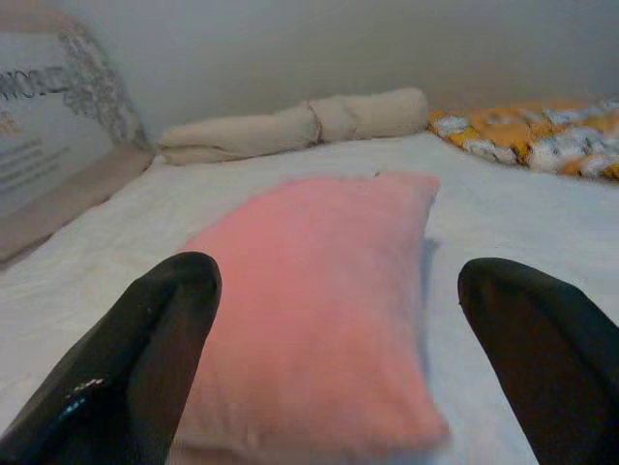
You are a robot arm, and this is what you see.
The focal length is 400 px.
Camera distance of the spot at [434, 358]?
Answer:
About 35.9 cm.
Which is nearer to the camera, would you say: the spot at [486, 291] or the spot at [306, 416]?
Answer:
The spot at [486, 291].
What's the distance from my viewpoint to the spot at [222, 191]?
Answer:
About 91.4 cm.
How much distance separates the camera from the spot at [50, 334]?
Answer:
About 48.4 cm.
